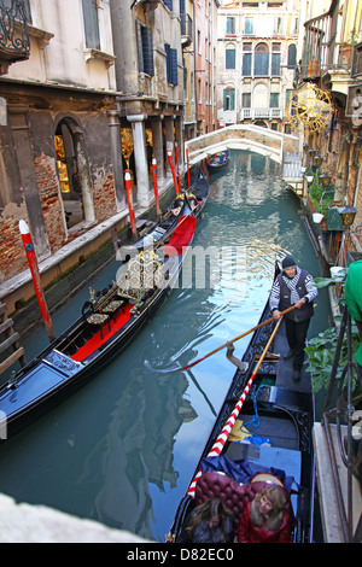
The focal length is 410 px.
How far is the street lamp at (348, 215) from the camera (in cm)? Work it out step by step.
Opposite edges: (347, 205), (347, 228)
Actual size ~ 26.0 cm
Apparent size = 228 - 205 = 23 px
Depth = focal length * actual size / apparent size = 410 * 26.0 / 23 = 463.5 cm
